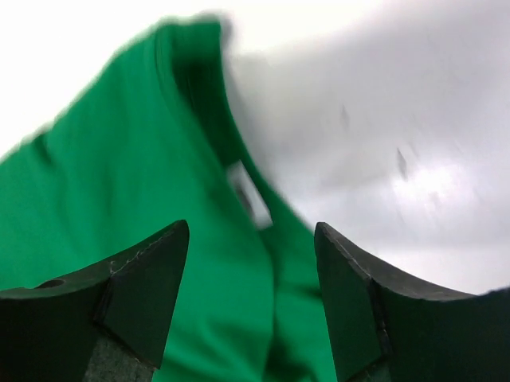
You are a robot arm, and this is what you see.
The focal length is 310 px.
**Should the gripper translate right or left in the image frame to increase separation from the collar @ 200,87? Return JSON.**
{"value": "right"}

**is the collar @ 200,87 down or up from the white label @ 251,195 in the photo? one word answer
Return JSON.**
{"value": "up"}

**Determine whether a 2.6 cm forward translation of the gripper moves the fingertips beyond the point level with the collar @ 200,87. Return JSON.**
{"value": false}

